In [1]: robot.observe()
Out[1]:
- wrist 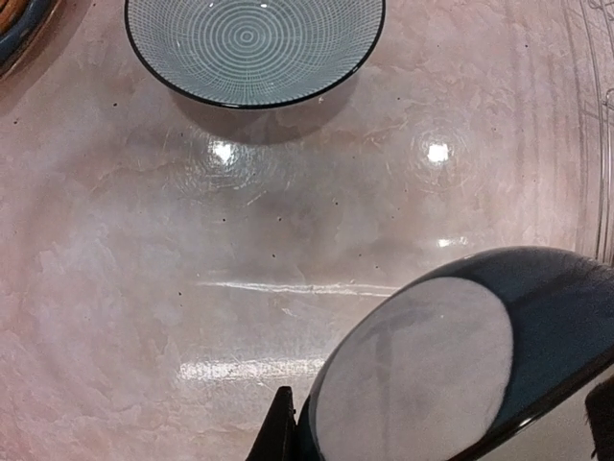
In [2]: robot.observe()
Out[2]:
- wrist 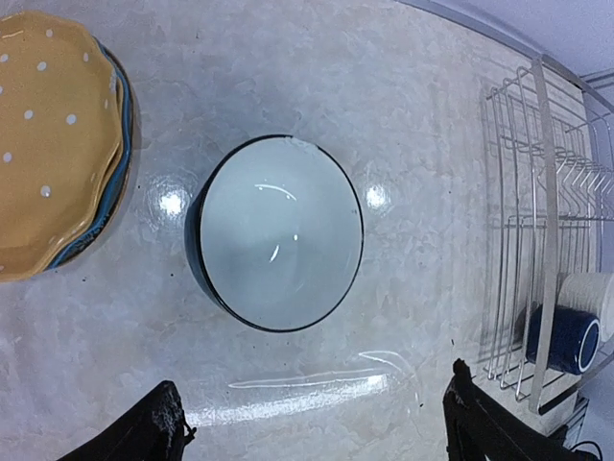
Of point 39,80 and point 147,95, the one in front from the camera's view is point 39,80.
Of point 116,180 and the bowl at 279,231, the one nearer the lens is point 116,180.
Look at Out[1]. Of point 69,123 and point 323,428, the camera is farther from point 69,123.
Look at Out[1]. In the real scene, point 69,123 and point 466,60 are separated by 25.7 centimeters, point to point.
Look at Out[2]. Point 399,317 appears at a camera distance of 33.2 centimeters.
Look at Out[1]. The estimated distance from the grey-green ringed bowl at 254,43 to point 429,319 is 16.1 centimeters.
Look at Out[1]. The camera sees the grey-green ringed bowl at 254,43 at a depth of 16.1 centimeters.
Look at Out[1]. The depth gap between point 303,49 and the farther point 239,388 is 3.4 centimeters.
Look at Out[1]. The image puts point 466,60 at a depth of 19.4 centimeters.
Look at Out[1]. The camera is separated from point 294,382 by 19.9 centimeters.
